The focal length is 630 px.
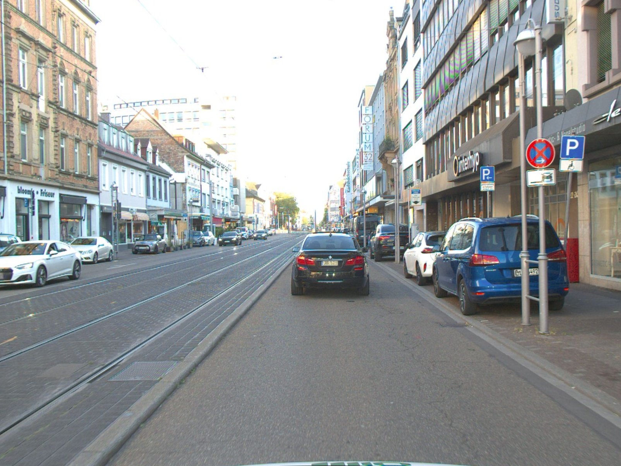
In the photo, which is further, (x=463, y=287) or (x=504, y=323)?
(x=463, y=287)

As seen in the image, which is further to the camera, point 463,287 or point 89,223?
point 89,223

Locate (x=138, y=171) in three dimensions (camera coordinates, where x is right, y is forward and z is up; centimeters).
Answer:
(-1544, 5684, 523)

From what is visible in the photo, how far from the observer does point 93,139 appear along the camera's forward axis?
45653 millimetres

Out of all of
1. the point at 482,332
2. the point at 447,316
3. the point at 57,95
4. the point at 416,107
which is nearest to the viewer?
the point at 482,332

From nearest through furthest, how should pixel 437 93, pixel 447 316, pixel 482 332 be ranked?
1. pixel 482 332
2. pixel 447 316
3. pixel 437 93

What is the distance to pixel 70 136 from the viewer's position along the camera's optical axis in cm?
4140

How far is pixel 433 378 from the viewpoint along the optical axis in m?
6.62

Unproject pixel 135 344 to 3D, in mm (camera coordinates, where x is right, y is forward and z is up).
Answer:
(-2336, 8457, -1419)

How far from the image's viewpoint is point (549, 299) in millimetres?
11717

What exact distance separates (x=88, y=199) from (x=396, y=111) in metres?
26.5

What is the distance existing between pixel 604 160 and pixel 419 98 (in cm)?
2772

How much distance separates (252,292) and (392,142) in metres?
45.8

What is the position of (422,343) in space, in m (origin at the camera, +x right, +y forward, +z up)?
(1.57, 8.74, -1.48)

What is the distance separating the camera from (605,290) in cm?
1386

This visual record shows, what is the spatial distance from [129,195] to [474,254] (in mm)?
46623

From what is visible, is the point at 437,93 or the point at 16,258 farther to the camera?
the point at 437,93

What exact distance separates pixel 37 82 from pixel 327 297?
28718mm

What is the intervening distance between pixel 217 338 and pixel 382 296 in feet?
22.5

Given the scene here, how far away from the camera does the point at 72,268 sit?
21.8 meters

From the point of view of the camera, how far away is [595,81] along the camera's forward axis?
15.5 metres

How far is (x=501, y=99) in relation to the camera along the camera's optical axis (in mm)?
23416

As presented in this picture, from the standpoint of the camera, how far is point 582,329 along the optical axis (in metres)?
9.20
